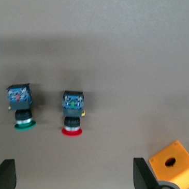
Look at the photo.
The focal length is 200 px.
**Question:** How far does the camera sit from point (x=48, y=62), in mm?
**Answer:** 342 millimetres

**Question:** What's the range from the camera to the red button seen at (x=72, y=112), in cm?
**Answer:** 34.4 centimetres

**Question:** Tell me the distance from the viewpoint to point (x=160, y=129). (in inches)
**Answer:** 15.6 inches

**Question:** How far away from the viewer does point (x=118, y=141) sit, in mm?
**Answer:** 400 millimetres

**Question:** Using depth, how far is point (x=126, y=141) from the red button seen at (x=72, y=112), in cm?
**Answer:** 13.2 centimetres

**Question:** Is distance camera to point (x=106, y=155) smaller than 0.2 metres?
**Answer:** nope

